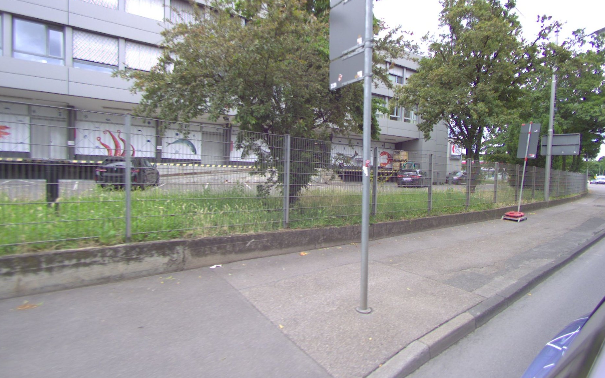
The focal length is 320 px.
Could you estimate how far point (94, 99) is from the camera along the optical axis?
714 inches

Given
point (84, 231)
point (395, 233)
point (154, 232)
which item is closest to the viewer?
point (84, 231)

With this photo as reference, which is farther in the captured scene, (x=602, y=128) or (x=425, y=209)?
(x=602, y=128)

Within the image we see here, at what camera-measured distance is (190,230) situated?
4841mm

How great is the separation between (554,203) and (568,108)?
14898mm

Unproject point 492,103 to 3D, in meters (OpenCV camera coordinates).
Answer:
(7.64, -3.30, 13.11)

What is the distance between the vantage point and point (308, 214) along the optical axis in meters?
6.45

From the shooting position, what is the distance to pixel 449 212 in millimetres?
9337

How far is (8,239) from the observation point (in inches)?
135

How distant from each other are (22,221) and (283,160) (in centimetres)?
425

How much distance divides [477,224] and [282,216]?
684cm

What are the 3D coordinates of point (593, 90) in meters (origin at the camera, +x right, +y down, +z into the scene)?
(26.50, -8.69, 29.87)

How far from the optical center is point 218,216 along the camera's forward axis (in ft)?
18.3

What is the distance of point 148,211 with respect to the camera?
191 inches

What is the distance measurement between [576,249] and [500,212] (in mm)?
4742

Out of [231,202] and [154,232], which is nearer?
[154,232]

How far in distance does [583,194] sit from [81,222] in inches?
1202

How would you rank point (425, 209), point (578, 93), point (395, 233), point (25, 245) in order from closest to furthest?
1. point (25, 245)
2. point (395, 233)
3. point (425, 209)
4. point (578, 93)

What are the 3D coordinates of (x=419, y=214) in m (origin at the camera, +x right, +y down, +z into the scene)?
(2.94, 0.62, 8.25)

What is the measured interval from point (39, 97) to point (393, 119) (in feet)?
87.5

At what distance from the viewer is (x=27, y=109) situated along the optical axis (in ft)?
59.5

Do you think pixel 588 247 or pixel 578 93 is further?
pixel 578 93

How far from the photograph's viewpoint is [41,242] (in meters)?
3.52
